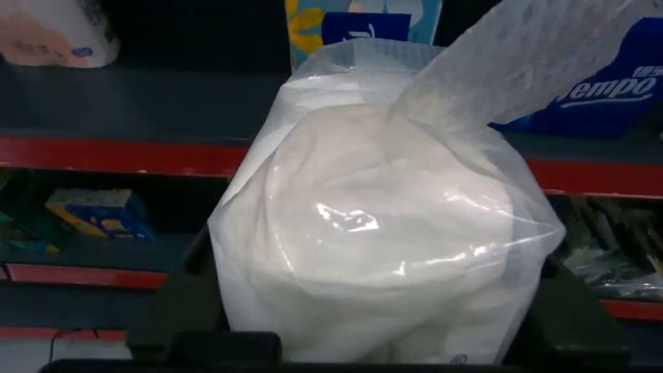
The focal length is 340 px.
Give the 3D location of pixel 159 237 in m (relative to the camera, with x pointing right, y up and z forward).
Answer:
(-0.395, -0.118, 0.777)

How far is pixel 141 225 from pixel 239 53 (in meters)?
0.46

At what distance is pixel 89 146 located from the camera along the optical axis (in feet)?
1.29

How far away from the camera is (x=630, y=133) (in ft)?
1.28

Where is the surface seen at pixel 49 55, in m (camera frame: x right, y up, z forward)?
(-0.384, 0.180, 0.458)

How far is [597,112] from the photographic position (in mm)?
356

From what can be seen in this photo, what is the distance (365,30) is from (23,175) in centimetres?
75.0

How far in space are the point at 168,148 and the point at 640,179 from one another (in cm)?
52.9

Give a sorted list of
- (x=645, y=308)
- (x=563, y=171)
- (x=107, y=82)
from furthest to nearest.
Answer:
(x=645, y=308) → (x=107, y=82) → (x=563, y=171)

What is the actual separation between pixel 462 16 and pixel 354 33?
4.64 inches

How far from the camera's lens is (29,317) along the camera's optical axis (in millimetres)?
1054

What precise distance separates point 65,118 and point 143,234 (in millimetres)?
404

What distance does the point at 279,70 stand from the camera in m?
0.47

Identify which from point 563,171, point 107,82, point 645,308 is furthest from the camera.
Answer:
point 645,308

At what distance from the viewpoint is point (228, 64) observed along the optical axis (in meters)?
0.47

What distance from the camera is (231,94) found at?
0.44 meters

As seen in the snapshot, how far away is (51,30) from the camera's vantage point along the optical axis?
1.409 feet

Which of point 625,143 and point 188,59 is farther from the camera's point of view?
point 188,59

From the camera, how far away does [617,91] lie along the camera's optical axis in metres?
0.33

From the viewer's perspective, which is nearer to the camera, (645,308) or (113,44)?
(113,44)

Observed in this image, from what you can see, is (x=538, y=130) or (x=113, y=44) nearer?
(x=538, y=130)

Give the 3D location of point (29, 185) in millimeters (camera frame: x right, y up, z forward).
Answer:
(-602, 2, 672)

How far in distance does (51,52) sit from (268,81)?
11.71 inches
